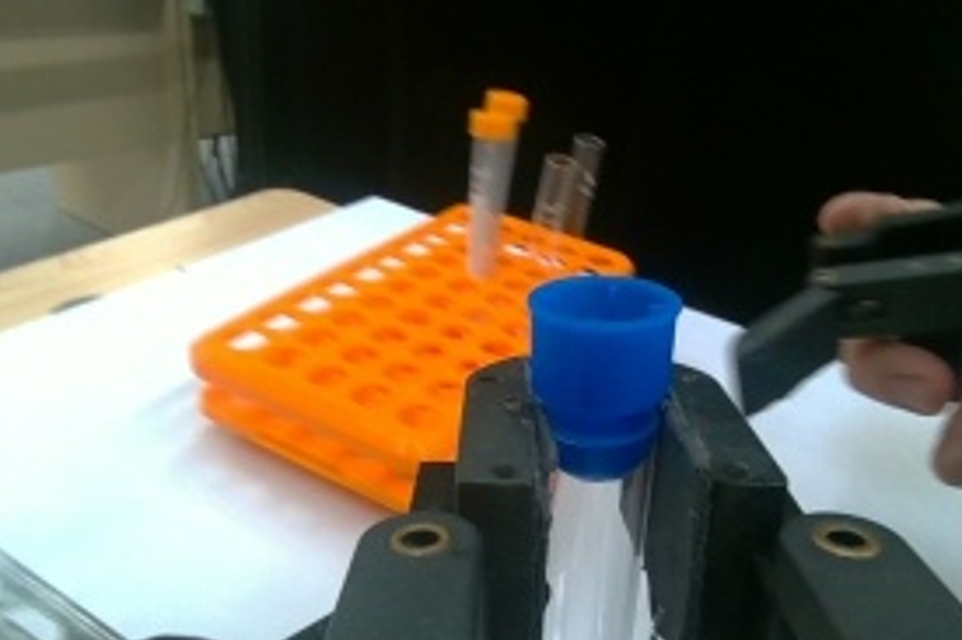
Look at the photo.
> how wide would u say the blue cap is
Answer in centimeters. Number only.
1.7
